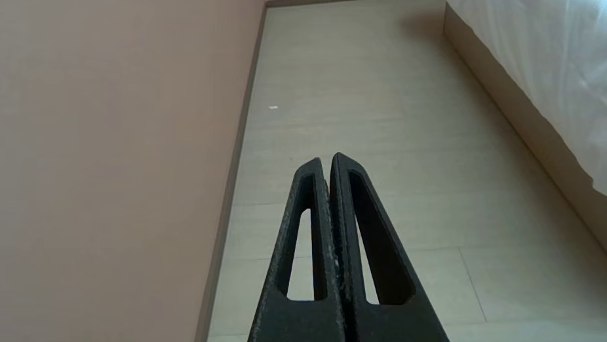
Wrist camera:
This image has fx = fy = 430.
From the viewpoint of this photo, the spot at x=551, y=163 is 1123 mm away.
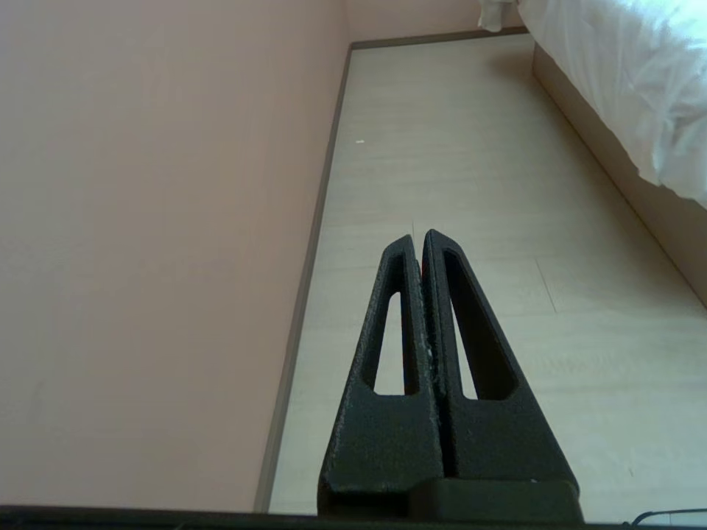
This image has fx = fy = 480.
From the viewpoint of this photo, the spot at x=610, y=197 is 1300 mm away.
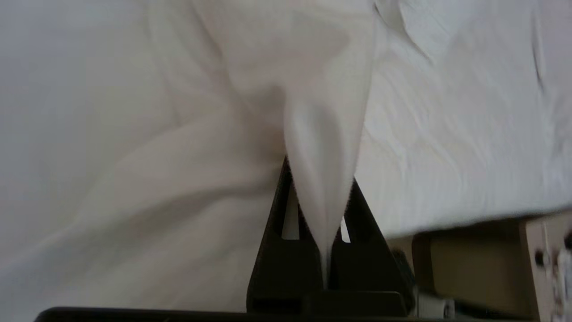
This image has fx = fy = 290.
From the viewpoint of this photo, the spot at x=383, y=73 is 515 mm away.
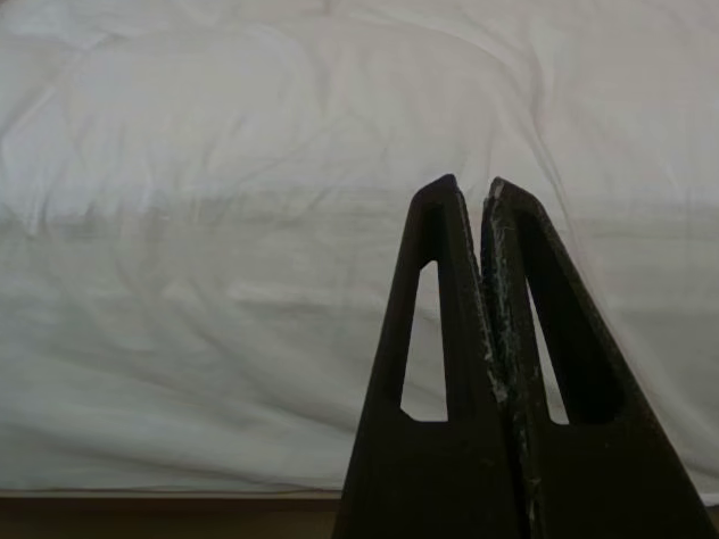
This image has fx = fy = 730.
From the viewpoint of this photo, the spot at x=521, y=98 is 410 mm away.
